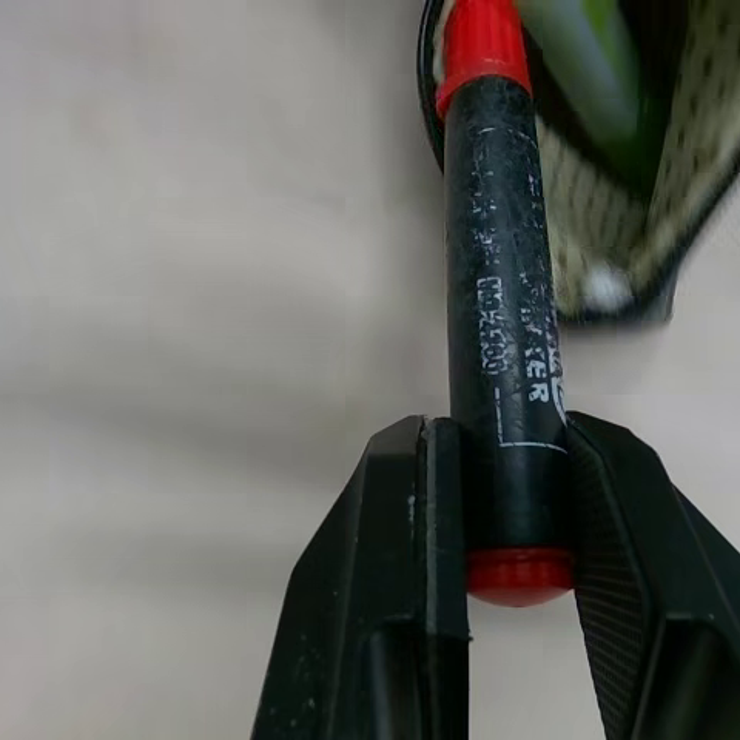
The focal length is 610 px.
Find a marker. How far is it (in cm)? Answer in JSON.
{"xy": [500, 307], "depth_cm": 9.4}
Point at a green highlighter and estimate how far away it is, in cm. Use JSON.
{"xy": [583, 63], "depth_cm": 15.5}
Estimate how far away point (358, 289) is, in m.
0.162
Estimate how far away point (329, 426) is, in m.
0.152
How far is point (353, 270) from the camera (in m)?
0.162
